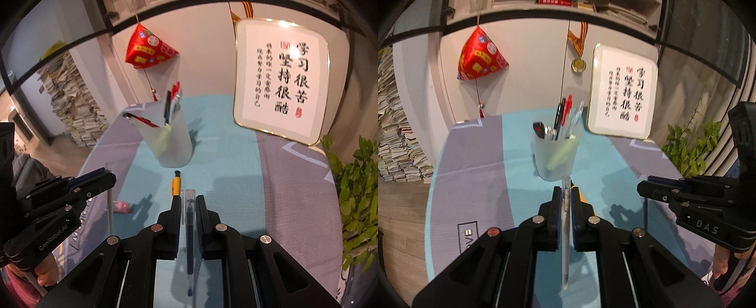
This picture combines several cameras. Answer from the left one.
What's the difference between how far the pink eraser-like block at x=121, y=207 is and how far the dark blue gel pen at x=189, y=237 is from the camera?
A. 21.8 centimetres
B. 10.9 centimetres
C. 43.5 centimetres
B
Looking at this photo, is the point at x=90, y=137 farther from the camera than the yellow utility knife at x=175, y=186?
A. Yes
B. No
A
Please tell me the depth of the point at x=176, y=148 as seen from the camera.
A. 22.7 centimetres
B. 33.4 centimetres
A
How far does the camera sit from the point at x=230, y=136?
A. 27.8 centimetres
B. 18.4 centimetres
A
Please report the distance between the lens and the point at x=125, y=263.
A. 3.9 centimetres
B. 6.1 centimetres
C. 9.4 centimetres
B
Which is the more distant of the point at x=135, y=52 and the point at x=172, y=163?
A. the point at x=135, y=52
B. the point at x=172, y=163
A
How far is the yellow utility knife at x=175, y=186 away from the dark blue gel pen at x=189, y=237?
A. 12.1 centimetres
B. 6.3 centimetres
A
